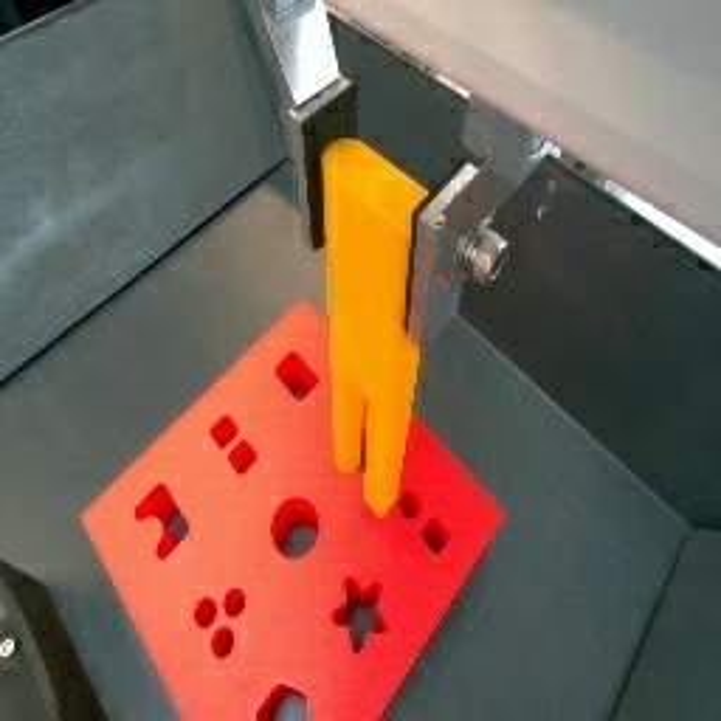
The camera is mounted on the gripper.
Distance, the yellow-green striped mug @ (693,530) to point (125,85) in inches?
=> Can't see any yellow-green striped mug.
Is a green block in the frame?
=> No.
